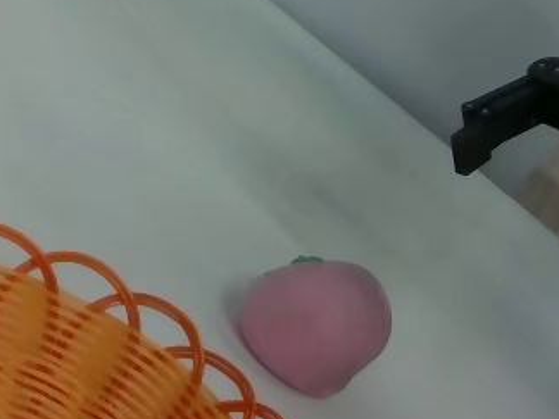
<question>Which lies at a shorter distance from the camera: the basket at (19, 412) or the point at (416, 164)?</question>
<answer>The basket at (19, 412)</answer>
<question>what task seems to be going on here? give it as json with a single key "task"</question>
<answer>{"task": "probably picking up the pink toy fruit and putting it in the orange basket"}</answer>
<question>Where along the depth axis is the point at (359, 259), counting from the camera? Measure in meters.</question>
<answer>0.583 meters</answer>
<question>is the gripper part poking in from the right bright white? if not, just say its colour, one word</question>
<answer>black</answer>
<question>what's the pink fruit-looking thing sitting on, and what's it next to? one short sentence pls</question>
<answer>it's on a whitish surface, next to an orange basket.</answer>
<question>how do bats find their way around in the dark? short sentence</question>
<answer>most bats use echolocation, making sounds and listening for the echoes.</answer>
